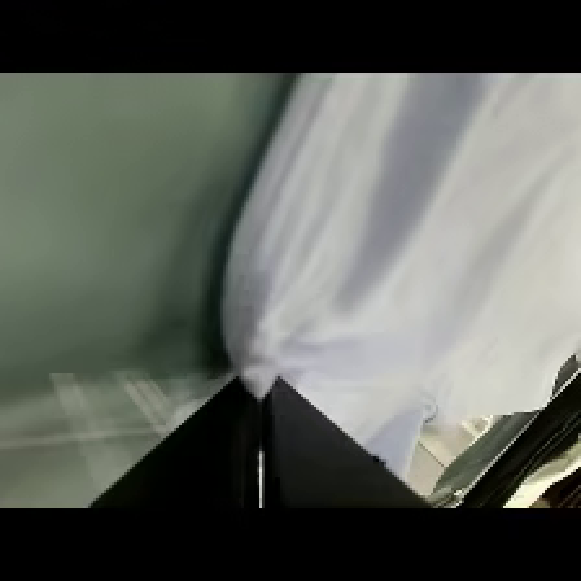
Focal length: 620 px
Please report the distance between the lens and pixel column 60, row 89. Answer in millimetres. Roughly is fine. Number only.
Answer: 92
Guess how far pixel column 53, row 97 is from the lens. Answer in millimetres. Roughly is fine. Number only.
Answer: 92
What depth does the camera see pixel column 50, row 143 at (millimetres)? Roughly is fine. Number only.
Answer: 96
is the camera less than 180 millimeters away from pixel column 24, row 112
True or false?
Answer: true
